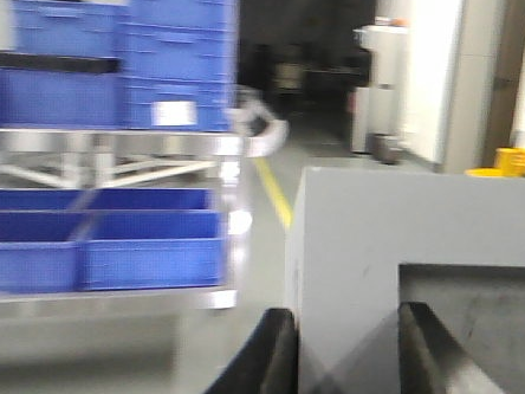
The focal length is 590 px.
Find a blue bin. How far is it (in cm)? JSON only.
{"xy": [137, 250], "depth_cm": 183.2}
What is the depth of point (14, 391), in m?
1.94
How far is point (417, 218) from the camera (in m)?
0.13
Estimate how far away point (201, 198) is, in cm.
242.1
